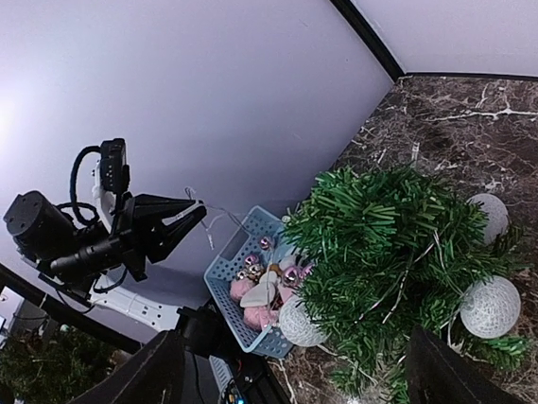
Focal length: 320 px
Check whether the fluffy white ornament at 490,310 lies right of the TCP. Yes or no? Yes.
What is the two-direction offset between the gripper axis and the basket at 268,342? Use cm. left 4.2; down 34.0
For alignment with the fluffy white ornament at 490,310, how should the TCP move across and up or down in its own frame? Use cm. right 14.3; down 8.0
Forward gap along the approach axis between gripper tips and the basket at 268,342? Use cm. 25.9
